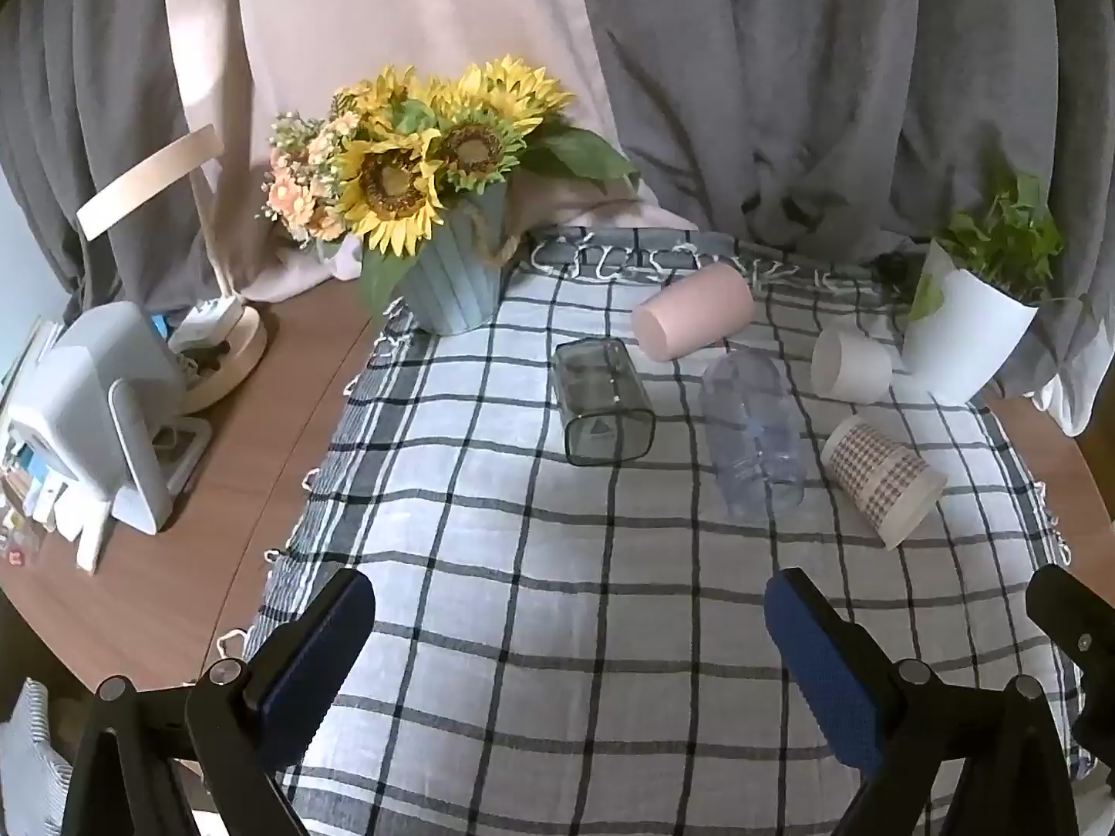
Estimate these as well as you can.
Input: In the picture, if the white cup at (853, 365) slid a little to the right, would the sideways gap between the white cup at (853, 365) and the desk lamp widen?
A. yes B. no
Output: A.
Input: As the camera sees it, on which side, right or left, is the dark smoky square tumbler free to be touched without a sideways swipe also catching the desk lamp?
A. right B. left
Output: A.
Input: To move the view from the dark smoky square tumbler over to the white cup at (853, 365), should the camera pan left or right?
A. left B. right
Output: B.
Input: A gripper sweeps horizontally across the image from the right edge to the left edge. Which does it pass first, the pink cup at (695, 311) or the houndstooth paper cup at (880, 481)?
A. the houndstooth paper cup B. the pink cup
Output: A.
